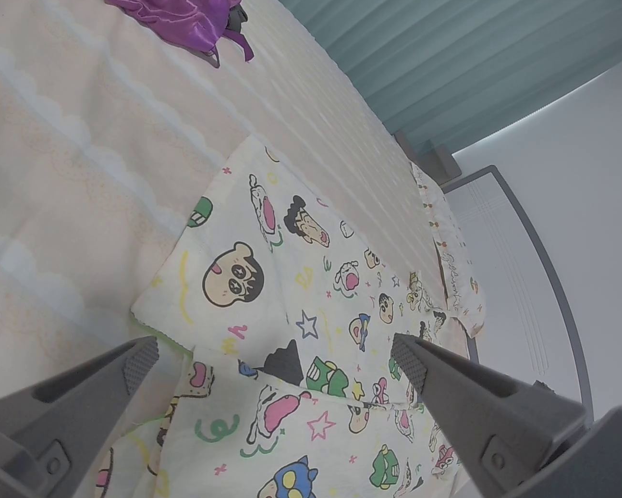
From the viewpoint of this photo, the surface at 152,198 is 0.133 metres away.
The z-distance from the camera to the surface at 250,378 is 0.139 metres.
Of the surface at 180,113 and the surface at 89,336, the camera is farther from the surface at 180,113.
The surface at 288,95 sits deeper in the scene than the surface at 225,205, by 0.183 metres.
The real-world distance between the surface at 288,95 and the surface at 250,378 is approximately 0.393 metres.
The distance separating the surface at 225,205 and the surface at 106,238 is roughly 0.088 metres.
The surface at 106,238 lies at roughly 0.105 metres from the camera.
